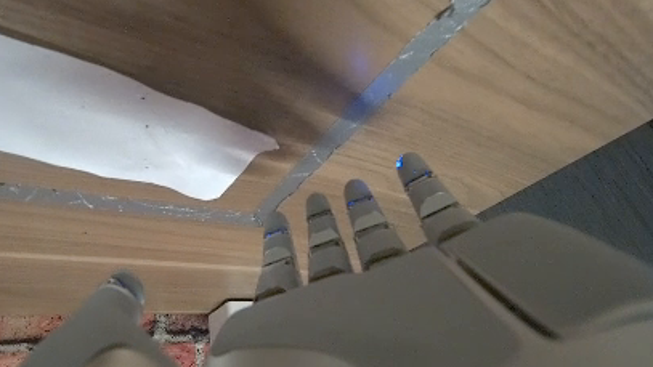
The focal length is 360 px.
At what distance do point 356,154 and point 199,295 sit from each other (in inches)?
11.18

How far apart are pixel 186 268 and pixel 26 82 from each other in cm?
24.2

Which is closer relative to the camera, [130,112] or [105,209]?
[130,112]

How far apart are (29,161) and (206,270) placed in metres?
0.21

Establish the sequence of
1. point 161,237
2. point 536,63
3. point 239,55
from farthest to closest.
point 161,237, point 536,63, point 239,55

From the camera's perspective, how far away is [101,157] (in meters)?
0.19

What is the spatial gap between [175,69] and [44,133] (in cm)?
8.0

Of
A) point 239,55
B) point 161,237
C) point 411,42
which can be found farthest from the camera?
point 161,237

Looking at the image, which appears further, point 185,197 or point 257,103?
point 185,197

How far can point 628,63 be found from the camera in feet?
0.81

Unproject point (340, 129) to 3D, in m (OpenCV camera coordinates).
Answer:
(0.007, -0.031, 0.226)

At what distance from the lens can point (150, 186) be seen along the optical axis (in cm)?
22.1

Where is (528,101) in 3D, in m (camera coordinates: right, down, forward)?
(0.122, -0.047, 0.255)

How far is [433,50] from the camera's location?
19.5cm

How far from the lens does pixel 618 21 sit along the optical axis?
21.6 centimetres

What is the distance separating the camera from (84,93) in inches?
5.95

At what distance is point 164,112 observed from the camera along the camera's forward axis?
0.575 ft

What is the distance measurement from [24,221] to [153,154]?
0.384ft

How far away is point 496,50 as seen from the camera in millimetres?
208

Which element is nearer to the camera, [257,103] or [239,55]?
[239,55]

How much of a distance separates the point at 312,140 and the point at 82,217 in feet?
0.56

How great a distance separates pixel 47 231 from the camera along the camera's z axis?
231 mm

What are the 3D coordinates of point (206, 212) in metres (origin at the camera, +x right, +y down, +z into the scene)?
(-0.095, 0.021, 0.266)
